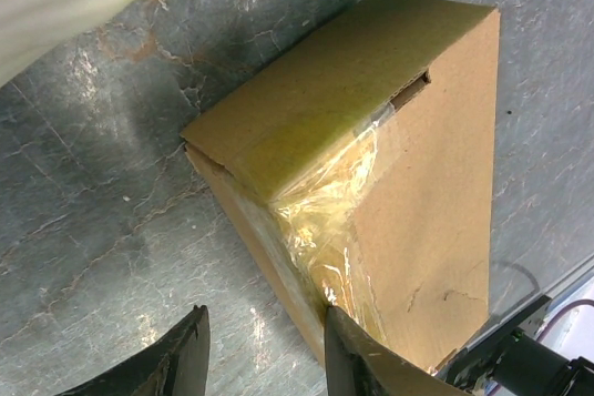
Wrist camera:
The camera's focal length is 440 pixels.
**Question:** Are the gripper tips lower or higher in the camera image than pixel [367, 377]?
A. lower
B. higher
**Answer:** B

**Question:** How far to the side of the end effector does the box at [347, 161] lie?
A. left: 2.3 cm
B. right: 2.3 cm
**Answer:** B

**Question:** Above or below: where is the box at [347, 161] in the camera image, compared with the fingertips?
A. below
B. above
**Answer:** B

